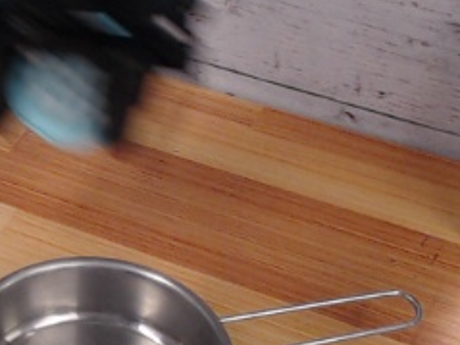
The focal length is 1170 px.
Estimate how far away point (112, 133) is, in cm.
43.5
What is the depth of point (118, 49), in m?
0.403
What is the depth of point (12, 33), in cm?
42.2
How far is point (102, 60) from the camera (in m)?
0.406
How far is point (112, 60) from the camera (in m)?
0.404
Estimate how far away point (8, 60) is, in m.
0.448
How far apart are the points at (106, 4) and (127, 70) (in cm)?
2.4
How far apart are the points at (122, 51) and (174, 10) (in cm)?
2.3
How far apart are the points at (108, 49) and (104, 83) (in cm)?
1.3
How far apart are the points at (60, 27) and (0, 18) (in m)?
0.022
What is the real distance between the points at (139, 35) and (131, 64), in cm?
1.0
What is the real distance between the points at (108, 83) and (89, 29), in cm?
2.0
